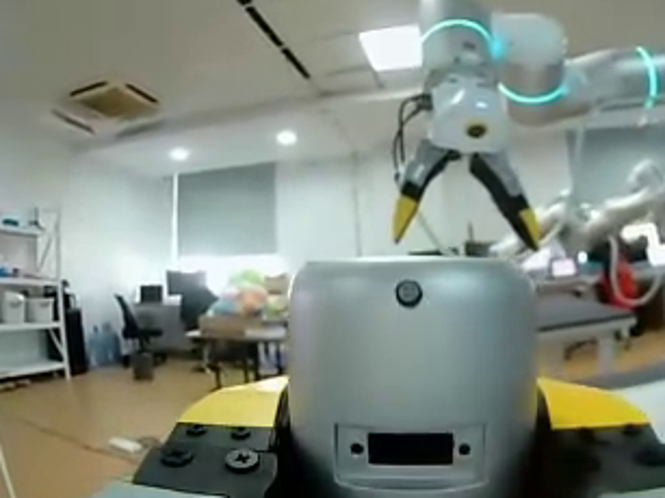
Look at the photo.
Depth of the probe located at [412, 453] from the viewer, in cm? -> 7.7cm from the camera.
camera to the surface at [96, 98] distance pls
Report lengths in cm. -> Roughly 367.5cm.
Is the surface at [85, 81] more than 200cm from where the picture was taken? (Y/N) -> Y
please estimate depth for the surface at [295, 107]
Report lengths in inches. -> That's 162.5in.
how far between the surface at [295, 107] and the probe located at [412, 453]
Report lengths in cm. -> Around 428.3cm, point to point.
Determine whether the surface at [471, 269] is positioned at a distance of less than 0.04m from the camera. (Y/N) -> N
